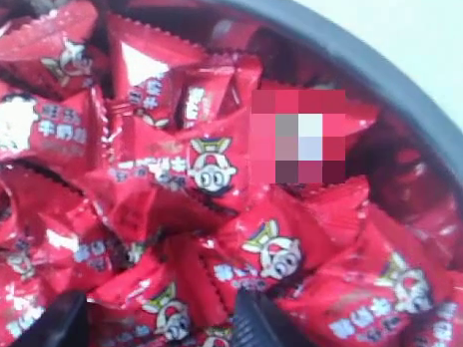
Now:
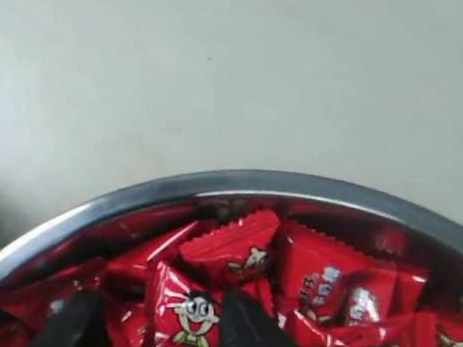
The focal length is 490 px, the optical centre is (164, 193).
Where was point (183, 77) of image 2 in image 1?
out of view
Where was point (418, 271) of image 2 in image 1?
[252, 60]
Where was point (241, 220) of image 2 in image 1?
[54, 12]
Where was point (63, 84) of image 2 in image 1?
out of view
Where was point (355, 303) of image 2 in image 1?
[191, 102]
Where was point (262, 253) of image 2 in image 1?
[80, 48]
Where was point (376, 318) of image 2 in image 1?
[210, 113]
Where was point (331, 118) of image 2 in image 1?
out of view
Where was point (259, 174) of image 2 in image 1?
out of view
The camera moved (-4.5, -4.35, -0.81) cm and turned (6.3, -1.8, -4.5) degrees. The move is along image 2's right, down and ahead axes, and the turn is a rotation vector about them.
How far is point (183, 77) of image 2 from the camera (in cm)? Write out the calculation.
Same point in image 1: out of view, so can't triangulate
Estimated depth ≈ 19.2 cm
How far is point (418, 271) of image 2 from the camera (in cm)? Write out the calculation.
Same point in image 1: (252, 60)
Lens distortion: small
Corrected for the turn = (252, 60) rotated by (-6.3, 1.8, 4.5) degrees = (274, 123)
Parallax in y = 123 - 271 = -148 px
Pixels from centre = 123 - 193 = -70 px
Depth = (focal length · move down - pixels from centre · move ahead) / parallax = (490 · (-4.35) - (-70) · (-0.81)) / (-148) = (-2131.5 - 56.7) / (-148) = -2188.2 / (-148) = 14.8 cm
